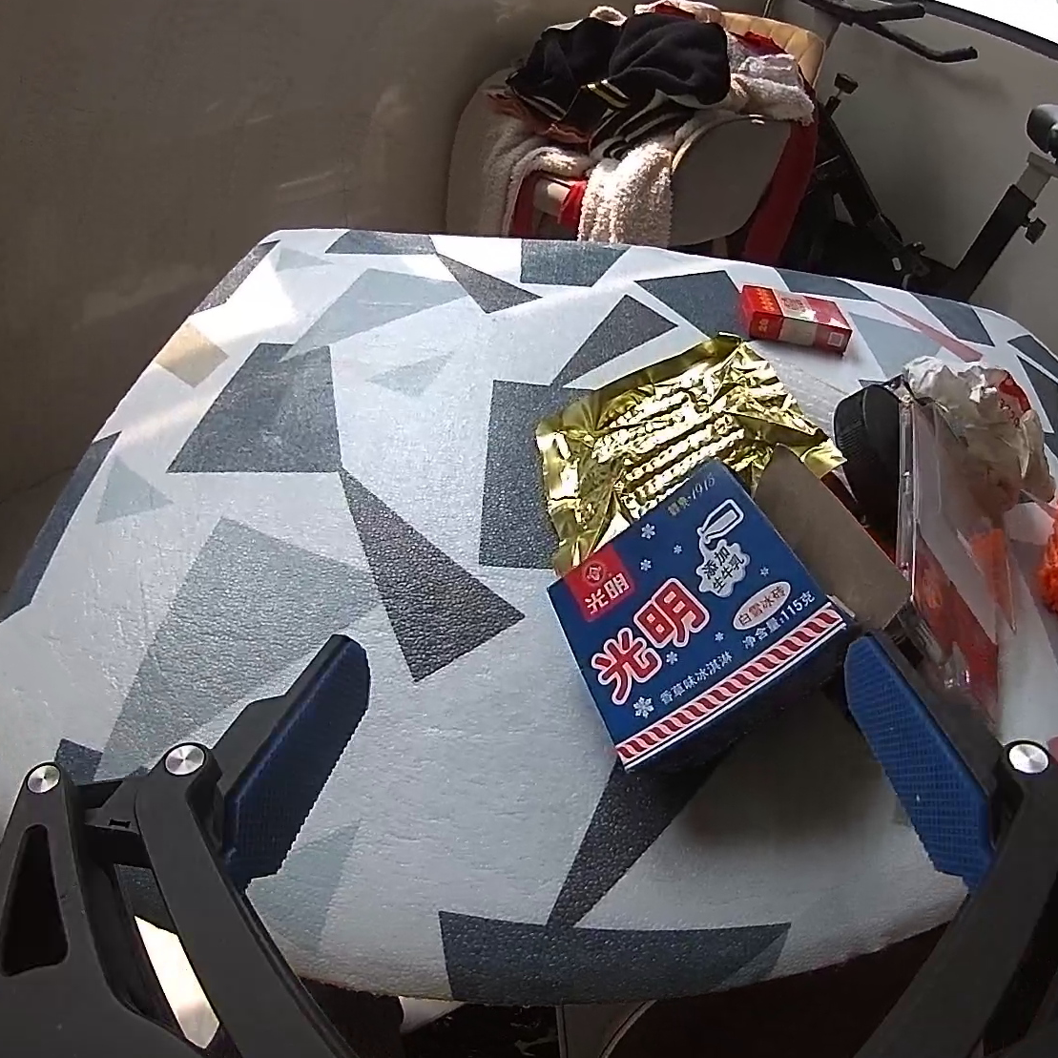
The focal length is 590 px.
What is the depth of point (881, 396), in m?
0.292
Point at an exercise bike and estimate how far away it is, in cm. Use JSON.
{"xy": [996, 242], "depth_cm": 91.0}
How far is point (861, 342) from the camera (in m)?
0.481
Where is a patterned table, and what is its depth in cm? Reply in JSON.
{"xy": [320, 501], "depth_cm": 27.3}
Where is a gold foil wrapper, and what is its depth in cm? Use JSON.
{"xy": [683, 434], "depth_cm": 26.5}
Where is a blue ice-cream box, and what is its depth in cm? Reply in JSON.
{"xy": [702, 645], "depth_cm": 17.9}
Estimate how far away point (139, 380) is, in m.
0.321
